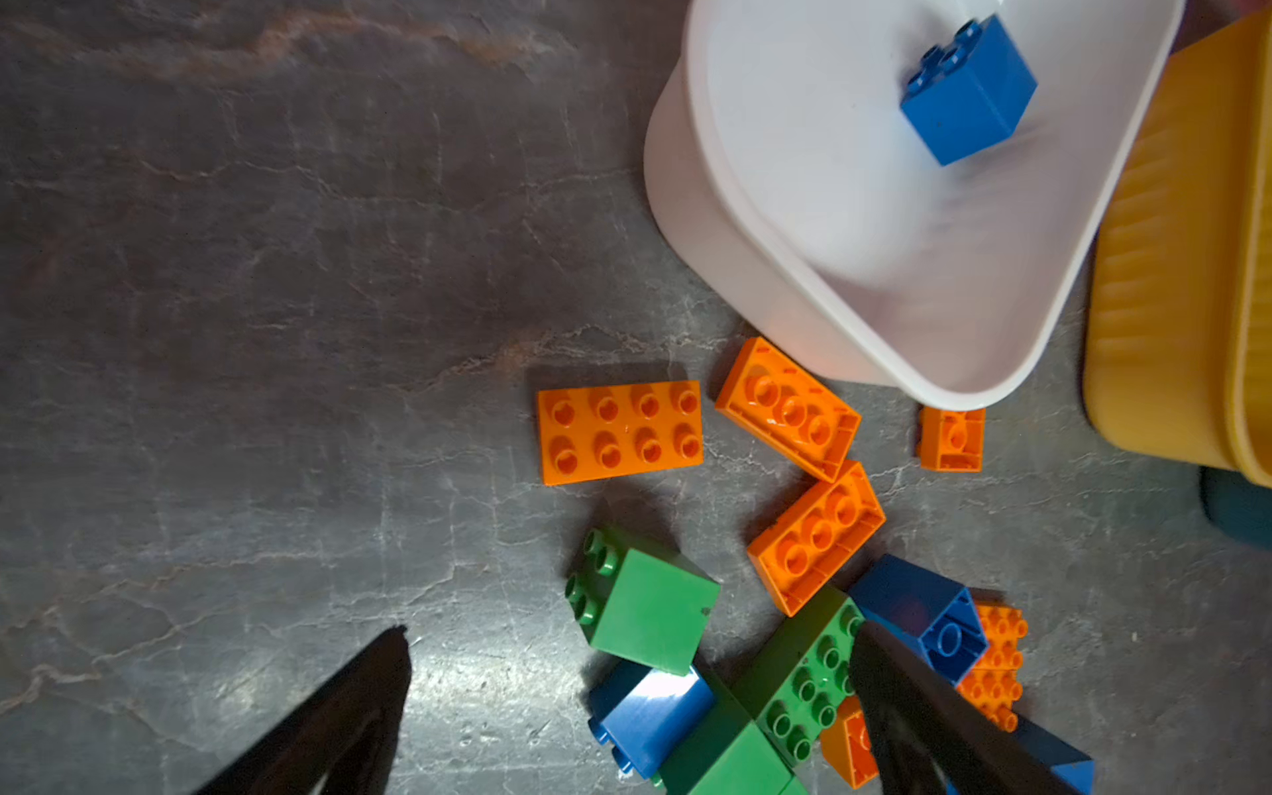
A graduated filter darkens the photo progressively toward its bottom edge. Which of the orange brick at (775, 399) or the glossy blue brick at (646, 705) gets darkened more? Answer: the glossy blue brick
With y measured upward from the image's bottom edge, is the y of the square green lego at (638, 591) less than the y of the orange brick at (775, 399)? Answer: yes
